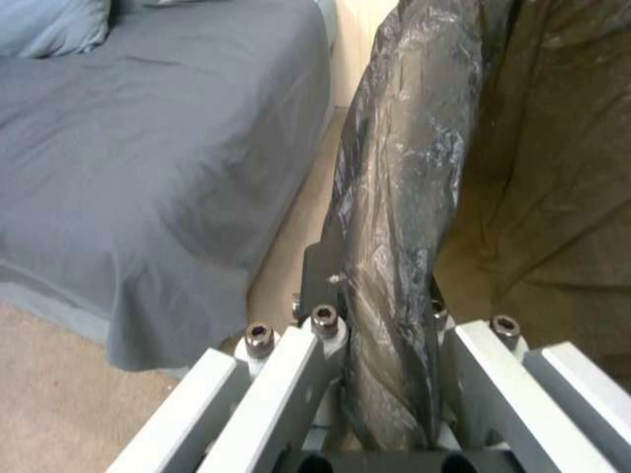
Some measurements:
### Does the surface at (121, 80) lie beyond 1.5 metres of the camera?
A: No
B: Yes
A

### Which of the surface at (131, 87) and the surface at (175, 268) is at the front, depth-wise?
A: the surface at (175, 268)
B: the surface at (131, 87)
A

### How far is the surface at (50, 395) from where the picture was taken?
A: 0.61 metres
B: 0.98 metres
A

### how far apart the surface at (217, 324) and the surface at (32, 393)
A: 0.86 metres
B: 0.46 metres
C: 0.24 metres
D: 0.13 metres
B

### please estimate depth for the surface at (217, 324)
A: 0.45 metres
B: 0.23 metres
A

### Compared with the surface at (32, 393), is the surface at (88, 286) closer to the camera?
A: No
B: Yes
B

